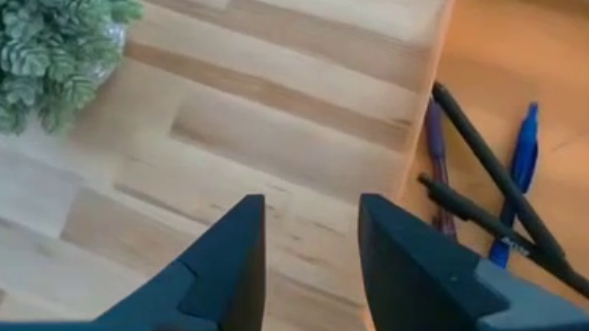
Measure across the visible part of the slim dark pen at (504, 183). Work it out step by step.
Actual span ~ 12.8 cm
Endpoints: (434, 85), (555, 255)
Apparent span = sqrt((555 - 434)**2 + (255 - 85)**2) = 209 px
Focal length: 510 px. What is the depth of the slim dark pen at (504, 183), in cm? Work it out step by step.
Depth = focal length * actual span / apparent span = 510 * 12.8 / 209 = 31.2 cm
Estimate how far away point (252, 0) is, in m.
0.373
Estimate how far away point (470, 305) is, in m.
0.062
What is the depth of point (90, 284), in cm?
33.7
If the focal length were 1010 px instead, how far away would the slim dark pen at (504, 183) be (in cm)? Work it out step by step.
Depth = focal length * actual span / apparent span = 1010 * 12.8 / 209 = 61.9 cm
